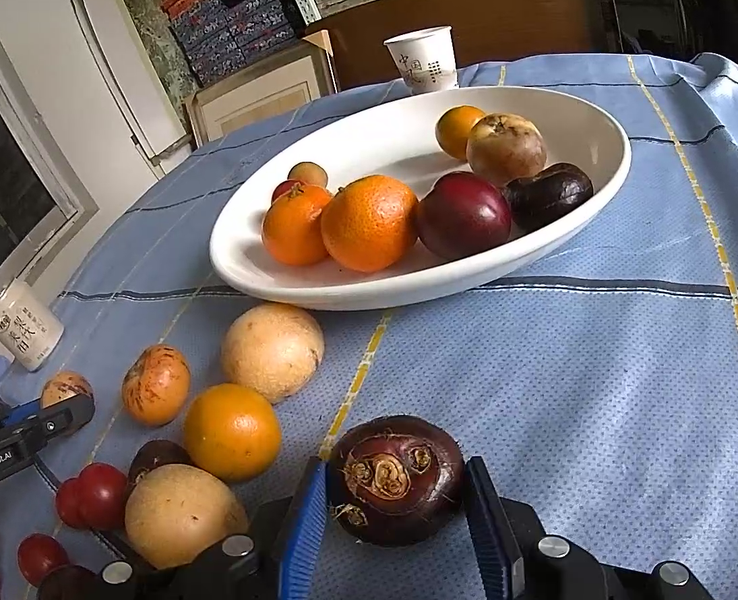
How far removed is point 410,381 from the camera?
161 millimetres

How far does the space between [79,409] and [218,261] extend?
0.139 metres

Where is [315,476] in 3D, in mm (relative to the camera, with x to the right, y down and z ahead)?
(-14, 46, 101)

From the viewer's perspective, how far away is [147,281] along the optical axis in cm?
34.5

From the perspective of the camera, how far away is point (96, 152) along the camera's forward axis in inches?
47.56

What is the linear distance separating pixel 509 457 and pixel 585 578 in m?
0.070

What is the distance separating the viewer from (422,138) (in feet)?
1.049

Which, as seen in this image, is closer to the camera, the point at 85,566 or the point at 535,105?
the point at 85,566

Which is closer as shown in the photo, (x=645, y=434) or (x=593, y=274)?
(x=645, y=434)

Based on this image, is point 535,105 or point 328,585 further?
point 535,105

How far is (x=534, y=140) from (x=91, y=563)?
321 mm

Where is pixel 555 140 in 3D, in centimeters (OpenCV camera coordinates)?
(12.2, -11.2, 24.6)

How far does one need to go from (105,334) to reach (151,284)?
60 mm

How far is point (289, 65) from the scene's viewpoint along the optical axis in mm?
1233

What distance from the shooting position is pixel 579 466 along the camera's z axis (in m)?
0.110

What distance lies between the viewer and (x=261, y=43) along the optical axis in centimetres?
132.8

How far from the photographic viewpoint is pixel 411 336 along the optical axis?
17.9cm
